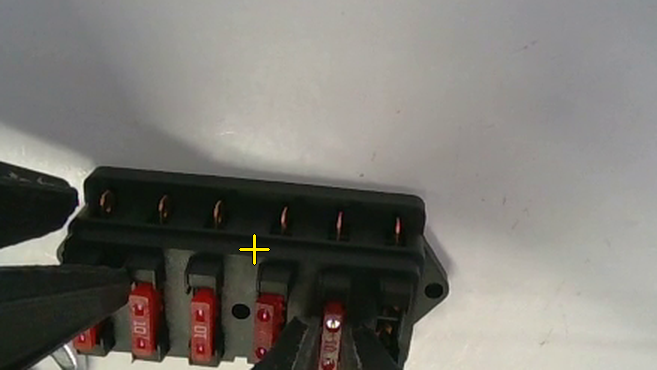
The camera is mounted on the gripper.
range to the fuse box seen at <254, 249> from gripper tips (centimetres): 3
